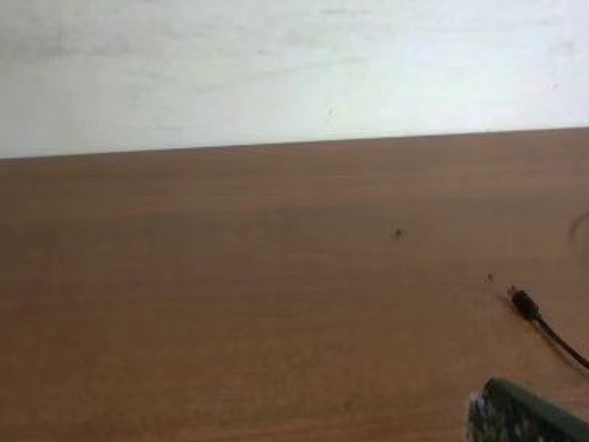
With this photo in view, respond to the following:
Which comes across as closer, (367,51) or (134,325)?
(134,325)

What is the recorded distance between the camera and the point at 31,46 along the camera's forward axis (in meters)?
0.533

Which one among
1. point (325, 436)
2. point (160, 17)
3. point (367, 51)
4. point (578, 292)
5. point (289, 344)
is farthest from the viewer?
point (367, 51)

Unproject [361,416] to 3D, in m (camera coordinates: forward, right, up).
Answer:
(0.297, 0.036, -0.107)

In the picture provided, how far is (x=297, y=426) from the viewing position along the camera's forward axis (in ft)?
0.950

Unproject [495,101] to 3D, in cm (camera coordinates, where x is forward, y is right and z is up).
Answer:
(64.8, 23.3, 14.0)

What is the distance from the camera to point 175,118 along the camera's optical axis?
599 mm

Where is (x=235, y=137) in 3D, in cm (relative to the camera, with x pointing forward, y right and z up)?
(62.2, -7.1, 9.8)

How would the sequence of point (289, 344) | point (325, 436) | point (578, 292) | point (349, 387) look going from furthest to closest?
point (578, 292), point (289, 344), point (349, 387), point (325, 436)

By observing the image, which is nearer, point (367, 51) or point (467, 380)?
point (467, 380)

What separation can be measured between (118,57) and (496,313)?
443 mm

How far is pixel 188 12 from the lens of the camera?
0.542 meters

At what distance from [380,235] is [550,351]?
15.5 cm

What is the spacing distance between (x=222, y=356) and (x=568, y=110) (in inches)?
21.45

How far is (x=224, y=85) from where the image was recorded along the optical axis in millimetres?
588

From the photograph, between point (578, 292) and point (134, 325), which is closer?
point (134, 325)

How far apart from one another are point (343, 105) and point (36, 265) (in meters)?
0.379

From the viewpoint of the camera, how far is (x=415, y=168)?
0.572m

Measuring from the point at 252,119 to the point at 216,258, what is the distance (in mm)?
244

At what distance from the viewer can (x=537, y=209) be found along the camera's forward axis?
0.499 meters

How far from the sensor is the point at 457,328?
0.361 m

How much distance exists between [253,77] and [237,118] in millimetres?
51

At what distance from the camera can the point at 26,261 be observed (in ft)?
1.342
